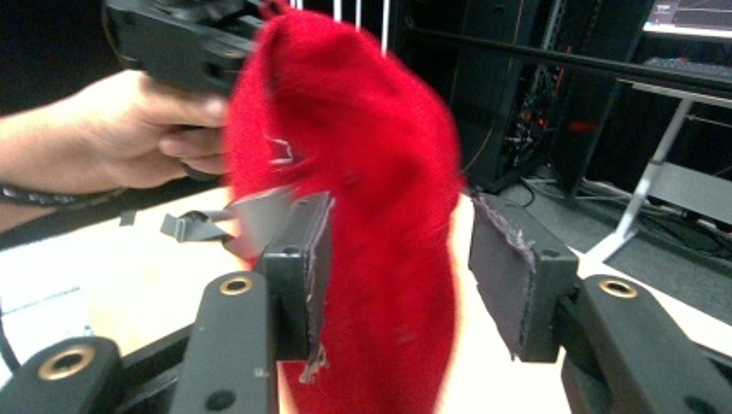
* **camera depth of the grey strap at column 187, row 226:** 2 ft.
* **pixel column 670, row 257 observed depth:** 5 ft.
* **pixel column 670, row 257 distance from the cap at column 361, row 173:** 7 ft.
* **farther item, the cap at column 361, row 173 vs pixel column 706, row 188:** Pixel column 706, row 188.
